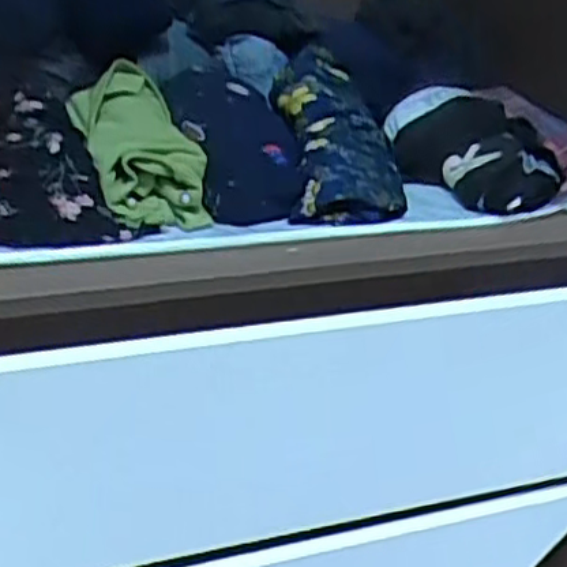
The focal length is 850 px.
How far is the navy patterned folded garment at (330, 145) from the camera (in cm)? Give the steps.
Opposite edges: (320, 45), (350, 224)
Real size ≈ 17.7 cm
Size in pixels = √((350 - 320)² + (224 - 45)²) = 181 px
Distance from the camera = focal length · real size / size in pixels = 850 · 17.7 / 181 = 83.1 cm
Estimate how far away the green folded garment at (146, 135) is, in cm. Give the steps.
Opposite edges: (116, 60), (187, 230)
Real size ≈ 16.8 cm
Size in pixels = √((187 - 116)² + (230 - 60)²) = 184 px
Distance from the camera = focal length · real size / size in pixels = 850 · 16.8 / 184 = 77.6 cm
